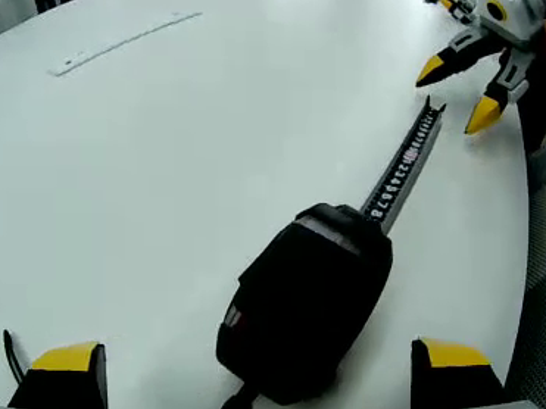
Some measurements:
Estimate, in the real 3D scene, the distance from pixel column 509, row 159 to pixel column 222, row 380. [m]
Close to 0.363 metres.
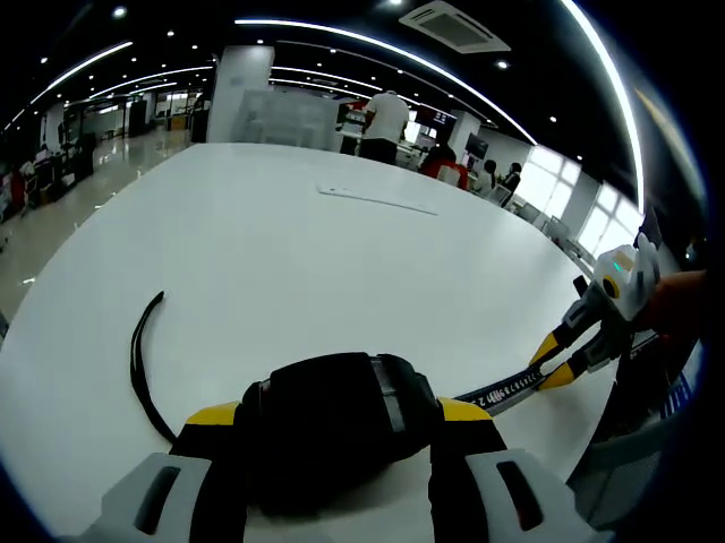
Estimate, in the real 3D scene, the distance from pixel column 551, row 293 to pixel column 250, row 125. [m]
Close to 1.250 metres.
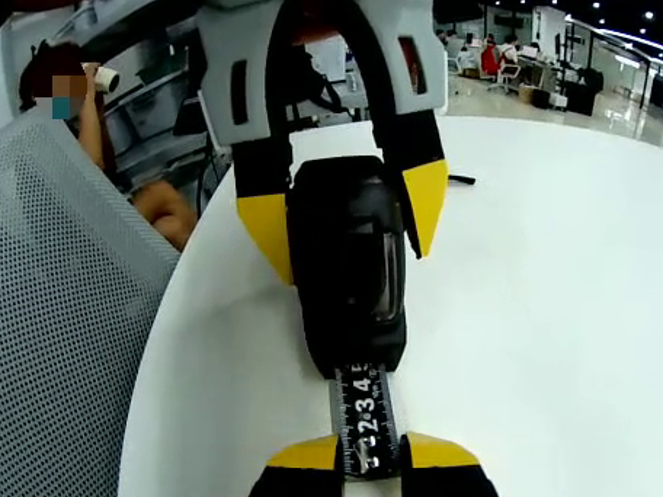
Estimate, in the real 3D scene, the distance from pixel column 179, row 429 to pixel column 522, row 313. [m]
Close to 0.205 metres.
